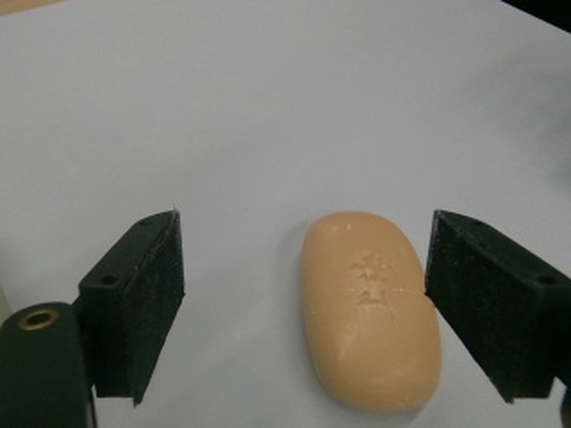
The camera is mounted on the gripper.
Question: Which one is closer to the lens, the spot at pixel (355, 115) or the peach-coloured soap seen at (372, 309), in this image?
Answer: The peach-coloured soap seen at (372, 309), it seems.

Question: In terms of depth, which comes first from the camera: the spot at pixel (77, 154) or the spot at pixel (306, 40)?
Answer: the spot at pixel (77, 154)

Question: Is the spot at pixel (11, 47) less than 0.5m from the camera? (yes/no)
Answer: yes

